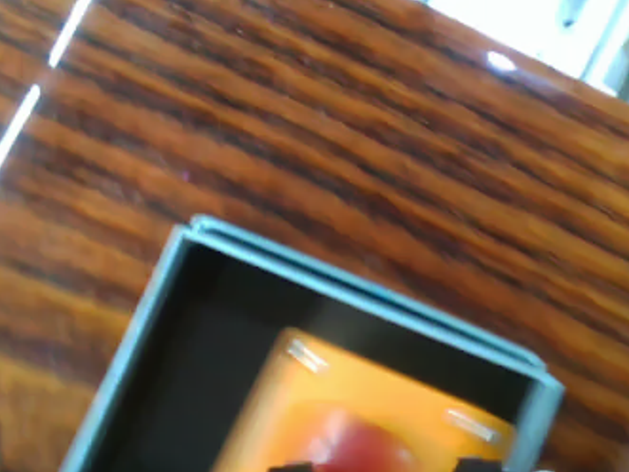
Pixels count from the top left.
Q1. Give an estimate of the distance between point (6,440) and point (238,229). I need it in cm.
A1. 16.4 cm

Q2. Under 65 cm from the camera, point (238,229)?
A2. yes

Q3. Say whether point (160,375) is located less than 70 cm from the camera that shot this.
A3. yes

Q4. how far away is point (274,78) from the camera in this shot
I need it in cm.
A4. 42.9 cm

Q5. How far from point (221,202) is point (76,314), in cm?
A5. 9.2 cm

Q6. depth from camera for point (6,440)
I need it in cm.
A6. 45.4 cm

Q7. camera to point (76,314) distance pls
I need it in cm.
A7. 44.5 cm

